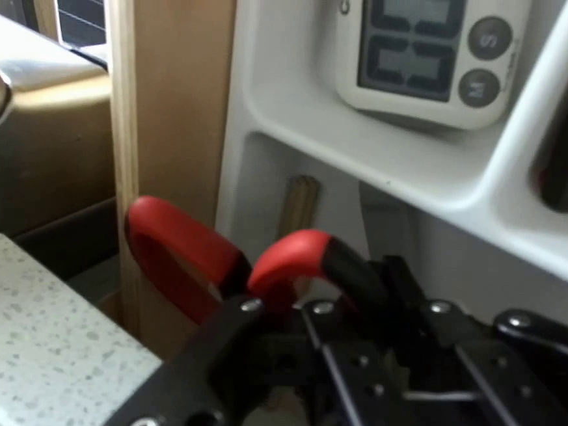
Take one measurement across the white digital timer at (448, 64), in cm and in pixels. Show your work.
Actual size ≈ 6.1 cm
Edge pixels: (336, 64), (515, 64)
Size in pixels = 515 - 336 = 179 px
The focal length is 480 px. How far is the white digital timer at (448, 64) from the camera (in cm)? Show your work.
Distance from the camera = focal length × actual size / size in pixels = 480 × 6.1 / 179 = 16.4 cm
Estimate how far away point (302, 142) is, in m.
0.17
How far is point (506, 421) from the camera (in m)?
0.08
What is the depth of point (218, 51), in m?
0.17
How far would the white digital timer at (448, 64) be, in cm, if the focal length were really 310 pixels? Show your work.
Distance from the camera = focal length × actual size / size in pixels = 310 × 6.1 / 179 = 10.6 cm
